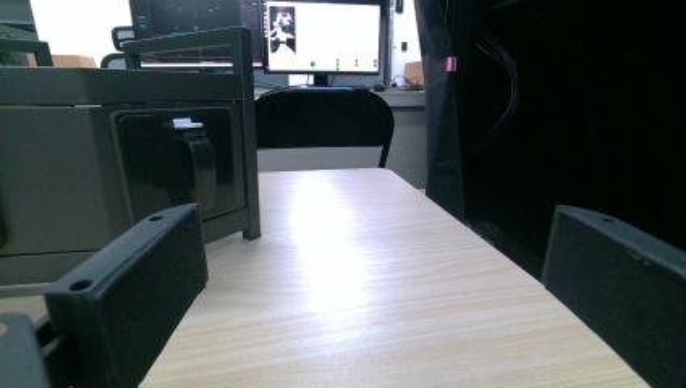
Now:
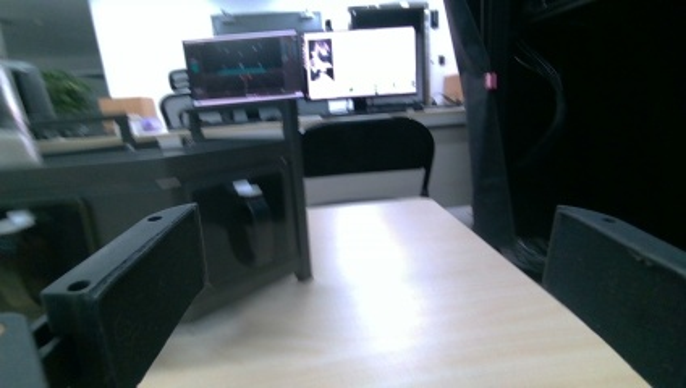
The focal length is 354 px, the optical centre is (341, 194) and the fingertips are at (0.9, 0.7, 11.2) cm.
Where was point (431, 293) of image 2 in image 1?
[386, 253]
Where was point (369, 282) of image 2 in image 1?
[322, 241]
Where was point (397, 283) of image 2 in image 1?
[352, 243]
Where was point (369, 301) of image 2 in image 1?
[322, 259]
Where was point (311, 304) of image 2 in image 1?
[257, 261]
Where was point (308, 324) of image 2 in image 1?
[251, 280]
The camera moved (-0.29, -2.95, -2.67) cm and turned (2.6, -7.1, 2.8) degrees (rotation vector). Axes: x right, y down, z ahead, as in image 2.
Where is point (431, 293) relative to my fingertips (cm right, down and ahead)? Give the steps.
In image 1: (386, 253)
Lens distortion: small
Without the rotation = (386, 253) rotated by (-2.6, 7.1, -2.8) degrees = (435, 268)
Disparity in y = 268 - 293 = -25 px
Pixels from centre = 268 - 194 = 74 px
Depth = (focal length · move down - pixels from centre · move ahead) / disparity = (354 · (-2.95) - 74 · (-2.67)) / (-25) = (-1044.3 - (-197.58)) / (-25) = -846.72 / (-25) = 33.9 cm
Right of the camera = (x - centre x) · depth / focal length = (431 - 341) · 33.9 / 354 = 8.6 cm
Down from the camera = (y - centre y) · depth / focal length = (293 - 194) · 33.9 / 354 = 9.5 cm
Offset = (right, down, depth) - fingertips = (8.6, 9.5, 33.9) - (0.9, 0.7, 11.2) = (7.7, 8.8, 22.7) cm
If I closed now, would that point be between the fingertips? no
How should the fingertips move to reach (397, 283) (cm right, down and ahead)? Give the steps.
In image 1: (352, 243)
Lens distortion: small
Without the rotation = (352, 243) rotated by (-2.6, 7.1, -2.8) degrees = (399, 259)
Disparity in y = 259 - 283 = -24 px
Pixels from centre = 259 - 194 = 65 px
Depth = (focal length · move down - pixels from centre · move ahead) / disparity = (354 · (-2.95) - 65 · (-2.67)) / (-24) = (-1044.3 - (-173.55)) / (-24) = -870.75 / (-24) = 36.3 cm
Right of the camera = (x - centre x) · depth / focal length = (397 - 341) · 36.3 / 354 = 5.7 cm
Down from the camera = (y - centre y) · depth / focal length = (283 - 194) · 36.3 / 354 = 9.1 cm
Offset = (right, down, depth) - fingertips = (5.7, 9.1, 36.3) - (0.9, 0.7, 11.2) = (4.8, 8.4, 25.1) cm
If I closed now, would that point be between the fingertips? no
